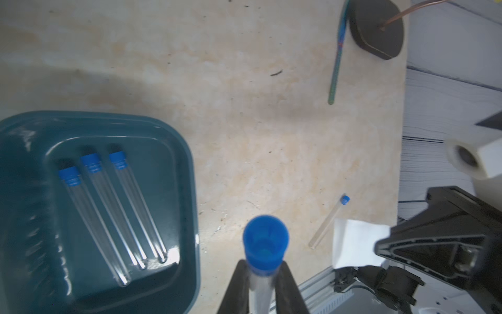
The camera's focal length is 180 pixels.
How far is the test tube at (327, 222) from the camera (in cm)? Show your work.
Real span ≈ 15.8 cm
Edges: (310, 247), (347, 195)
Span in the image = √((347 − 310)² + (247 − 195)²) = 64 px
Distance = focal length × real span ÷ span in the image = 180 × 15.8 ÷ 64 = 44.4 cm
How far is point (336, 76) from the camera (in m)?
0.404
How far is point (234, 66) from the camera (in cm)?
28.9
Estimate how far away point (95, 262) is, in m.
0.221
